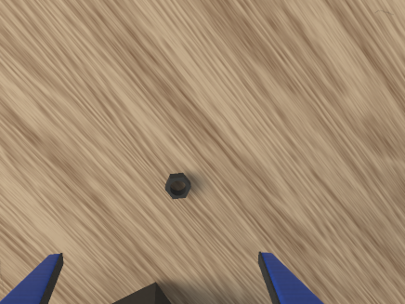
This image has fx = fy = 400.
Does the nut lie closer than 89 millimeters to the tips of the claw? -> Yes
